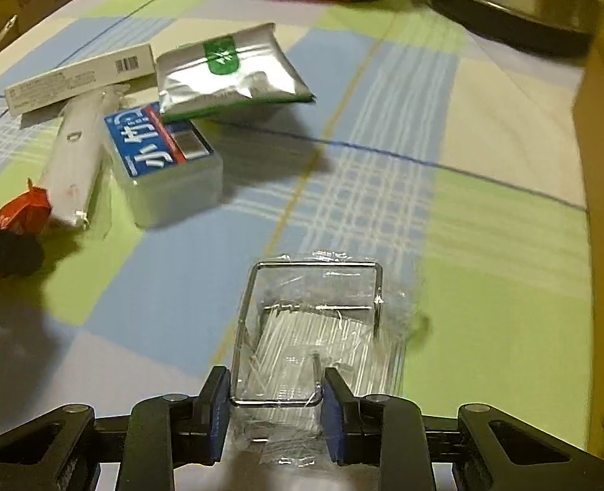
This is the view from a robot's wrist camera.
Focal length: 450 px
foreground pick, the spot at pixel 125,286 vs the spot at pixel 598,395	spot at pixel 598,395
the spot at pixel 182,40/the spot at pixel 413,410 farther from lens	spot at pixel 182,40
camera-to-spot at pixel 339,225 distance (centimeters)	24.5
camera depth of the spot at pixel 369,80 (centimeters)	34.5
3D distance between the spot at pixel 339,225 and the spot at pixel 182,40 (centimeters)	27.9
